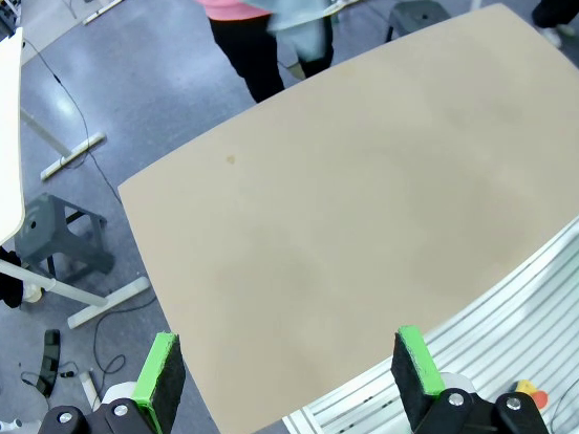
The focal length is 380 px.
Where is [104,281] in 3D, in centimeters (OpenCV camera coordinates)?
(-92.0, 31.2, 171.9)

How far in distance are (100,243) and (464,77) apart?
1.747 m

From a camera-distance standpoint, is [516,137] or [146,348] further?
[146,348]

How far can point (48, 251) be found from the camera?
140.4cm

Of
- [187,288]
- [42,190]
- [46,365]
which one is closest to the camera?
[187,288]

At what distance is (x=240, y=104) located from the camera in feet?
6.547

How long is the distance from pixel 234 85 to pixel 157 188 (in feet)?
4.722

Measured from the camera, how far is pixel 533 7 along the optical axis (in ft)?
6.750

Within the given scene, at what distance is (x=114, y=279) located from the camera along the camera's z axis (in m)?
1.714

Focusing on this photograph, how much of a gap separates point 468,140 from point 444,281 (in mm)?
311

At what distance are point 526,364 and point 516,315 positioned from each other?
0.369 ft

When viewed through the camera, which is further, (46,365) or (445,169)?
(46,365)

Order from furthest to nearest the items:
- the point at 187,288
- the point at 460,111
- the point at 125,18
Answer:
the point at 125,18, the point at 460,111, the point at 187,288

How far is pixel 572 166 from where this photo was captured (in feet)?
2.218

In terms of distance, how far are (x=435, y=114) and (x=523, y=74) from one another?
30.4 centimetres

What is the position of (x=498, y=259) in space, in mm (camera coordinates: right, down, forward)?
(388, 75, 630)

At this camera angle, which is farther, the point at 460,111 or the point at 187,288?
the point at 460,111

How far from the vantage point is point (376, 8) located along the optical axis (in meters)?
2.176

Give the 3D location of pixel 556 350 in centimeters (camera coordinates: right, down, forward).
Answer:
(59.5, 28.9, 66.0)

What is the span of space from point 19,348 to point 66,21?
113.82 inches

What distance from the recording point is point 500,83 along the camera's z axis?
78.2 cm

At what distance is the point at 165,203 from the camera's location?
777mm

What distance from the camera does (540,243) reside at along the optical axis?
62.7 centimetres
